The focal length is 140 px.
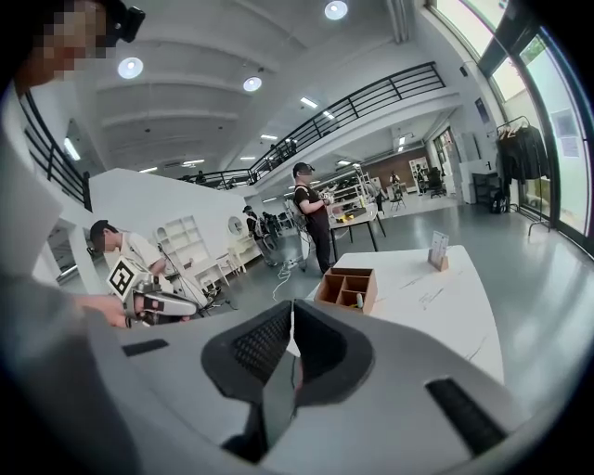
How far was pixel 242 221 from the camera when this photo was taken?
166.53 inches

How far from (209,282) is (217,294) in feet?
1.750

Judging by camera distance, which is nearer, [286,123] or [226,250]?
[226,250]

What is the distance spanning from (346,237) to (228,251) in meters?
3.182

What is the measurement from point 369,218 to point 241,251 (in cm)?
341.6

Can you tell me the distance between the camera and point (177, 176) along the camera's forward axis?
5.059 m

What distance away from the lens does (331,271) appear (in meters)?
0.601

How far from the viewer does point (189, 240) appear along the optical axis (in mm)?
2980

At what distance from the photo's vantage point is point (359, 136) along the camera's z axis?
3.105m

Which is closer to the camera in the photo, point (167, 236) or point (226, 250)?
point (167, 236)

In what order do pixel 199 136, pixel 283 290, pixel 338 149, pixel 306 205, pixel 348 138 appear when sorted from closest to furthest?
pixel 306 205 < pixel 283 290 < pixel 348 138 < pixel 338 149 < pixel 199 136

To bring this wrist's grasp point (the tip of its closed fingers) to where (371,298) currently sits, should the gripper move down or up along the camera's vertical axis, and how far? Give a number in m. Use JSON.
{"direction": "down", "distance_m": 0.170}

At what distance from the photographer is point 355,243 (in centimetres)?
296.6

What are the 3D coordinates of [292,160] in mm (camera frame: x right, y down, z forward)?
(-97, -2589, 4508)

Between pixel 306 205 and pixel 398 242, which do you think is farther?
pixel 398 242

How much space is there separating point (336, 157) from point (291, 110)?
2.709 metres

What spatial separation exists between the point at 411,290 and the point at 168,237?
157.40 inches

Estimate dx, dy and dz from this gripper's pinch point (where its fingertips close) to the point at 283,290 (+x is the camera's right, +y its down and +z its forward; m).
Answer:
(-0.187, 0.845, 2.055)

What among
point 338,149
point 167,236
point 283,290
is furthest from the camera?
point 338,149

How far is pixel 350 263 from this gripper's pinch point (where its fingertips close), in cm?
77.6

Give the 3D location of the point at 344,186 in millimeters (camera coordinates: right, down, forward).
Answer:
(1540, -1538, 4141)

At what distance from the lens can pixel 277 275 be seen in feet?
9.296

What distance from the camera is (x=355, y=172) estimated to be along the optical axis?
367.4 cm

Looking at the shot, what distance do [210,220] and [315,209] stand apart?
311.1cm

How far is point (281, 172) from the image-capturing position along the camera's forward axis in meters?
5.010

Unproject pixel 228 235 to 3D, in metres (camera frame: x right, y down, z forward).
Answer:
(-1.907, 0.005, 3.788)

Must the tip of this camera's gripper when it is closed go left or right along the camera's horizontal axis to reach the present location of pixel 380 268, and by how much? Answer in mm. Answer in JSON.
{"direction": "right", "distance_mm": 430}
